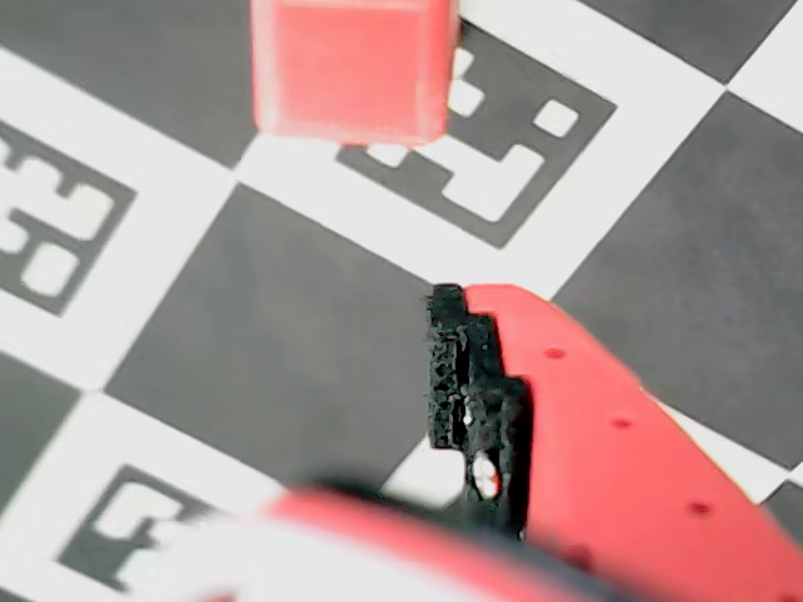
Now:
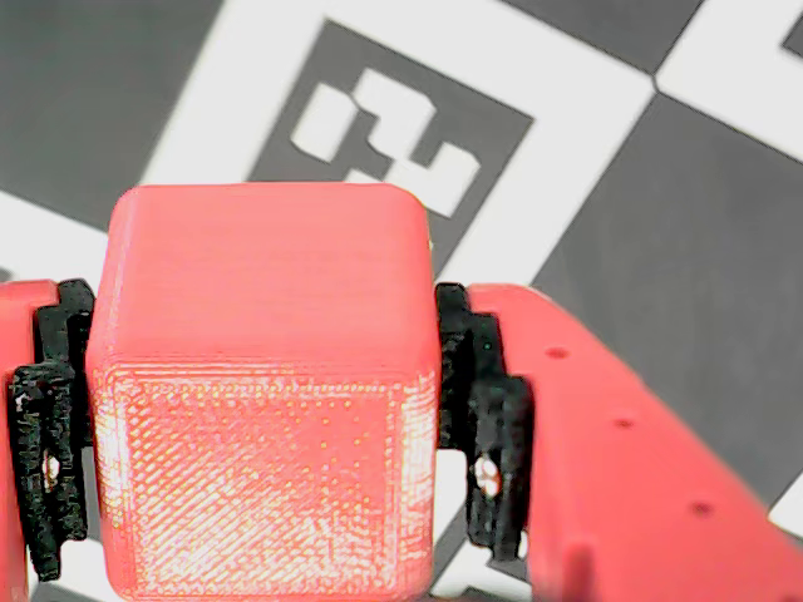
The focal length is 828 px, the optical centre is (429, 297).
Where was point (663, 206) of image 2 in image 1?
out of view
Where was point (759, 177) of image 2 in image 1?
out of view
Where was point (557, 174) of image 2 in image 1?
out of view
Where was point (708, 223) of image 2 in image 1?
out of view
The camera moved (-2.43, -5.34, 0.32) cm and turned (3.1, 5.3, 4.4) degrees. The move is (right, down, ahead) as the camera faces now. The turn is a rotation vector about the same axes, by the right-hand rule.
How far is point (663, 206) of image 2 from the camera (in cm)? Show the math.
In image 1: out of view, so can't triangulate
Estimated depth ≈ 18.3 cm
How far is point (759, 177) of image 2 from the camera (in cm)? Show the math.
In image 1: out of view, so can't triangulate
Estimated depth ≈ 18.0 cm
